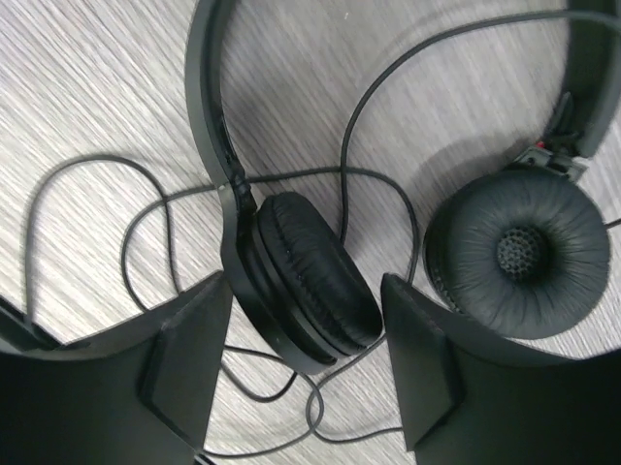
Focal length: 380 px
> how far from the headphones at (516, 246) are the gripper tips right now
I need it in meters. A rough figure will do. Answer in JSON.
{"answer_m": 0.09}
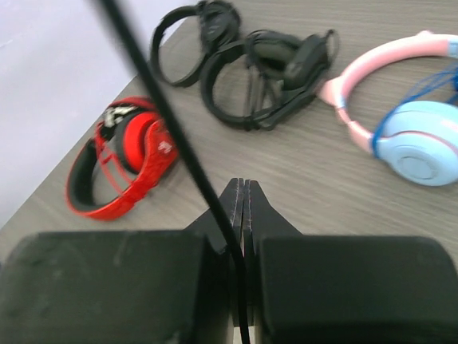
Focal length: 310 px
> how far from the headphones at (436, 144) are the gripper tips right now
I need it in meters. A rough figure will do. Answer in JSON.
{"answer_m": 0.20}
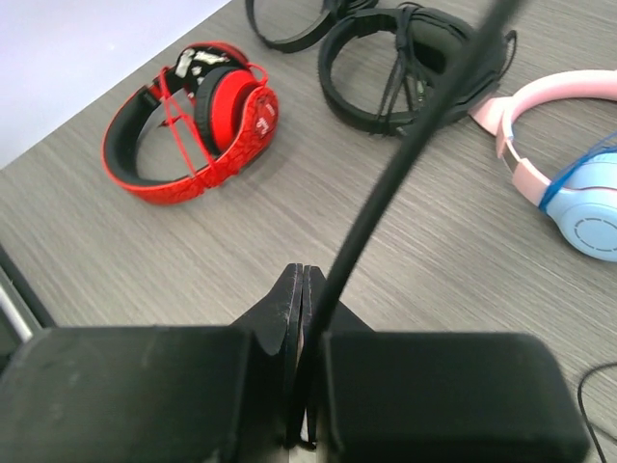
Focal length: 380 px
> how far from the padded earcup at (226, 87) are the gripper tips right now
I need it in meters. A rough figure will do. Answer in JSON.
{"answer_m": 0.26}
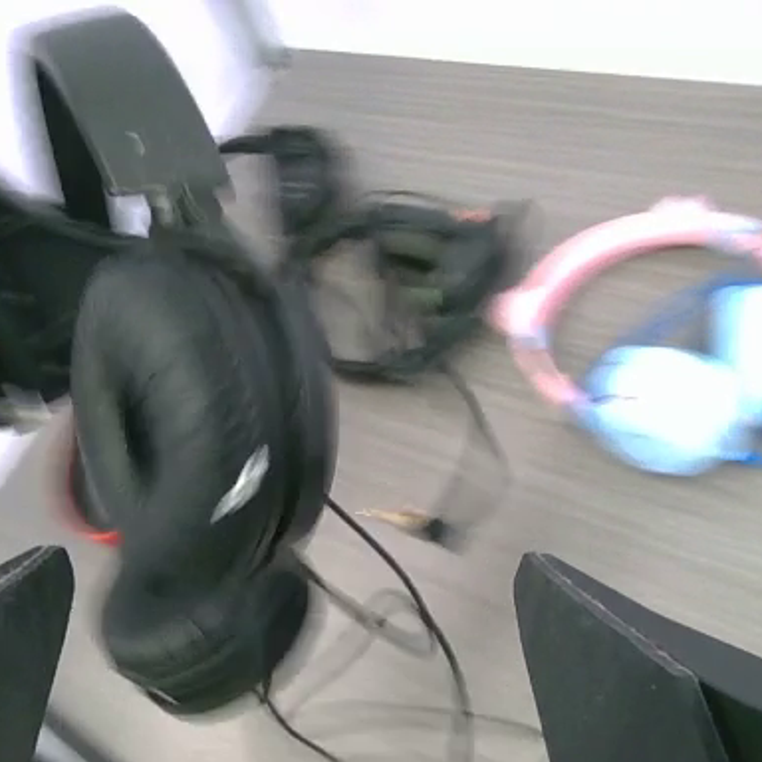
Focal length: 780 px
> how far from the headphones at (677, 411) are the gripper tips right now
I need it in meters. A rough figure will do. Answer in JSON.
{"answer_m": 0.39}
